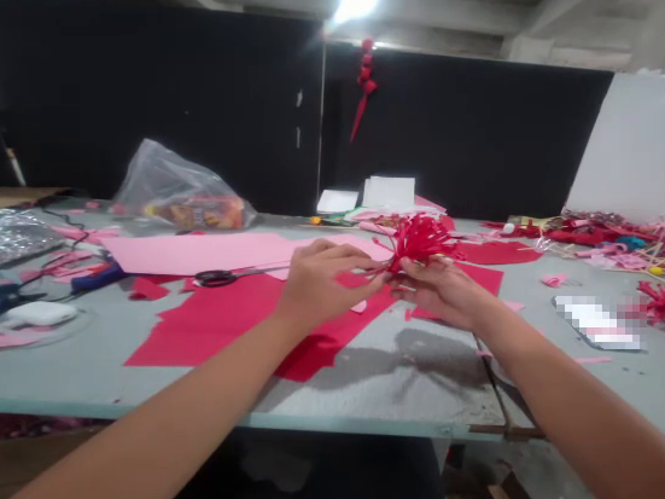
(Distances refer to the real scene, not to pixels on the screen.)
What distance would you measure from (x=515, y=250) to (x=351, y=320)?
572mm

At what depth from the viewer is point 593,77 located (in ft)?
3.13

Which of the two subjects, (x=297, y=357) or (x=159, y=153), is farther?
(x=159, y=153)

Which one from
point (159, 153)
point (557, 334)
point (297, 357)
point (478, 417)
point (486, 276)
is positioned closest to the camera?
point (478, 417)

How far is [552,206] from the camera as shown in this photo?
3.702ft

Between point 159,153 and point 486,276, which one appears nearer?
point 486,276

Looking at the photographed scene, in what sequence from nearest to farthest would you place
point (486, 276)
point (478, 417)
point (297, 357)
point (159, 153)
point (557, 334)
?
point (478, 417) < point (297, 357) < point (557, 334) < point (486, 276) < point (159, 153)

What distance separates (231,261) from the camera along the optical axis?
27.86 inches

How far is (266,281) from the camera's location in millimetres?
644

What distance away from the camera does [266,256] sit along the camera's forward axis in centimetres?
73.7

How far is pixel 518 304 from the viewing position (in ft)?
1.91

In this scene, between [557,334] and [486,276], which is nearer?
[557,334]

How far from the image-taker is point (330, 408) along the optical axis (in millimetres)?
359

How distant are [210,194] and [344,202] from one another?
0.42m

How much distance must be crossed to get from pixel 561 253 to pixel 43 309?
3.152 feet

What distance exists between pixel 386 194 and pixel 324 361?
79.5cm

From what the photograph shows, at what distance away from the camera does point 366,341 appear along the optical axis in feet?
1.53

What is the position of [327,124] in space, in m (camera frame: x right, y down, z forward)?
(-0.009, -0.510, 1.194)

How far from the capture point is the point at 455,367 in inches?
16.37

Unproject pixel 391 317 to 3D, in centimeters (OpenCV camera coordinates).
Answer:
(8.6, 12.8, 52.7)

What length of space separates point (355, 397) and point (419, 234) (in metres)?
0.24

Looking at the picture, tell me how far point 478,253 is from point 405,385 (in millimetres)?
554

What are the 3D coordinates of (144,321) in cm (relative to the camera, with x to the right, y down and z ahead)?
(-23.0, 12.0, 52.1)
